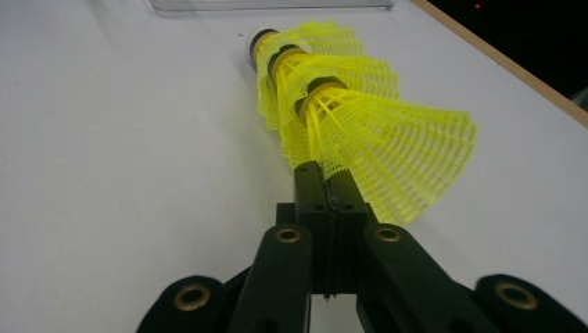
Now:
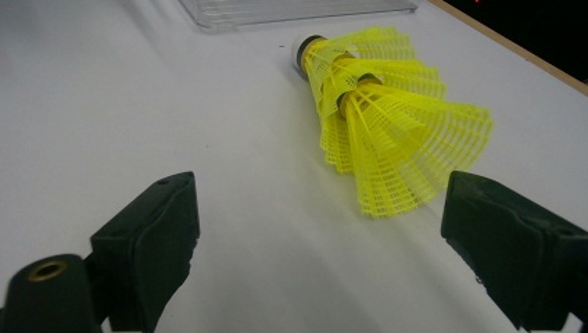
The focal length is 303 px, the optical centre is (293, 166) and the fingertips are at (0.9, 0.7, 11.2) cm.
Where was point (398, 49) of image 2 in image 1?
[346, 42]
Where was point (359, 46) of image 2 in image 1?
[309, 39]
